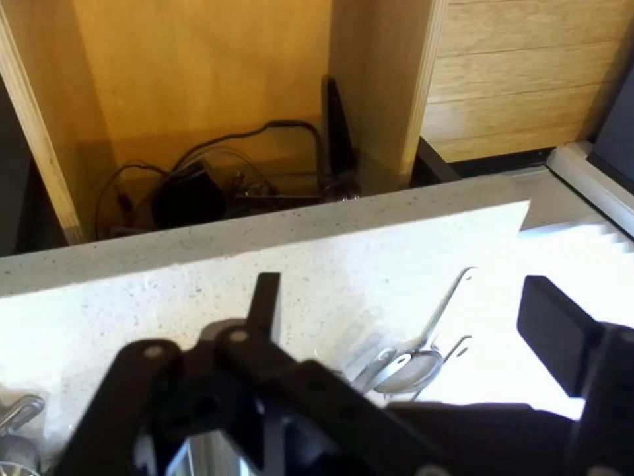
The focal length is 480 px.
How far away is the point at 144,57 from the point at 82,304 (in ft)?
0.64

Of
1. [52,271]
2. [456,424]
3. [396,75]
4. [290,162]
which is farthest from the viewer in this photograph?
[290,162]

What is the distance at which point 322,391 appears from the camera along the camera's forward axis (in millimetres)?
90

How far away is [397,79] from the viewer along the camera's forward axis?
0.35m

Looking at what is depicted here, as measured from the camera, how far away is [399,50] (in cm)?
34.4

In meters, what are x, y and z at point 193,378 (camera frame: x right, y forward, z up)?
(-0.029, 0.111, -0.032)

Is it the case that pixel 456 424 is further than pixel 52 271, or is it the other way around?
pixel 52 271

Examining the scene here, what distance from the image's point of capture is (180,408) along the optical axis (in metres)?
0.11

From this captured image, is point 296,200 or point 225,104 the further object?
point 296,200

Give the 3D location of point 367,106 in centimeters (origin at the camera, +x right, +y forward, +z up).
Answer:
(4.2, 40.8, 11.0)

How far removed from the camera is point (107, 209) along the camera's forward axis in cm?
41.6

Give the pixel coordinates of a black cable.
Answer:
(279, 124)

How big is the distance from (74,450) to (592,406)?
3.56 inches

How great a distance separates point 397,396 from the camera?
417 millimetres

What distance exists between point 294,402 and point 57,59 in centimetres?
33.6

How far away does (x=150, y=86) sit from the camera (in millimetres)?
371

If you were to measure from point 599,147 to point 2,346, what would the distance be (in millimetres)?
847

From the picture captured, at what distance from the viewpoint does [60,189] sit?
0.30 meters
